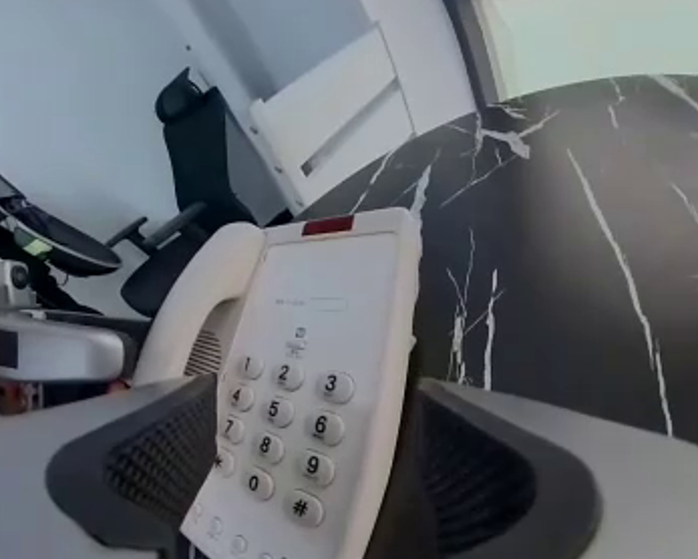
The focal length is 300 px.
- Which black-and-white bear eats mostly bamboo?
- The giant panda
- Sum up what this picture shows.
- A gripper's view of a white push-button telephone beside a black marble-patterned surface.
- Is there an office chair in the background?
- Yes, there is a black office chair in the background.
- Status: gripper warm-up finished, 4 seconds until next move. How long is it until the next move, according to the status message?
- 4 seconds
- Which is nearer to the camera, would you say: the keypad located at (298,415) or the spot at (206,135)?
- The keypad located at (298,415).
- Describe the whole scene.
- A white corded-style telephone with a handset and number buttons is seen up close between two dark gripper pads. Beside it is a dark surface with white marble-like veins. A black office chair and pale walls are visible behind.
